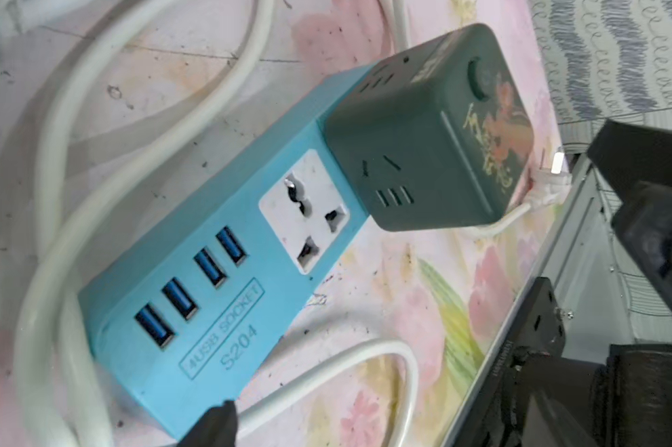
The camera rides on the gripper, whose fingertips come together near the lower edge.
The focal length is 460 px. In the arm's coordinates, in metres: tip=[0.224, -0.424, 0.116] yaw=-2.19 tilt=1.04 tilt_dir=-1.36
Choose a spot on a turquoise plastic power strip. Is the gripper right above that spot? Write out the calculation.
Turquoise plastic power strip: pixel (196, 301)
Where the gripper would land: (211, 384)
Gap right in the image ≈ -0.008 m
Gap up in the image ≈ 0.023 m
Image right, in the arm's axes = (cos(yaw), sin(yaw)) = (cos(-2.19), sin(-2.19)) = (-0.580, -0.814)
Image up, in the arm's axes = (-sin(yaw), cos(yaw)) = (0.814, -0.580)
Move = gap right × image right + gap up × image up = -0.008 × (-0.580, -0.814) + 0.023 × (0.814, -0.580) = (0.023, -0.007) m
Goal = tip + move = (0.224, -0.424) + (0.023, -0.007) = (0.247, -0.431) m
Length of the move = √(0.023² + (-0.007)²) = 0.024 m
Lined up (within 0.02 m)? 0.024 ≥ 0.02, so no
